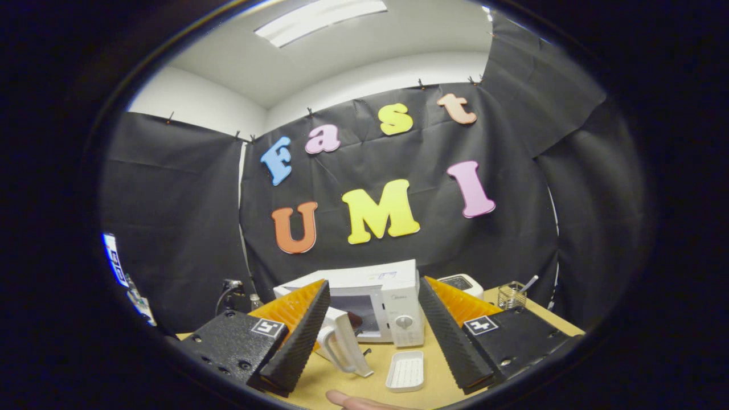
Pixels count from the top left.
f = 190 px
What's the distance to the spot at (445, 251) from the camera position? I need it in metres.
0.784 m

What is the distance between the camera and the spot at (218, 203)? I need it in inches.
35.3 in

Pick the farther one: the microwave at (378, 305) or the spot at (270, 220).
the spot at (270, 220)

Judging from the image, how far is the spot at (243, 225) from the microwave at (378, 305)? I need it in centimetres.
118.2 cm

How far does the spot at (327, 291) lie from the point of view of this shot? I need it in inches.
5.4 in

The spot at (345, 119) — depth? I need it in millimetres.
1096 mm

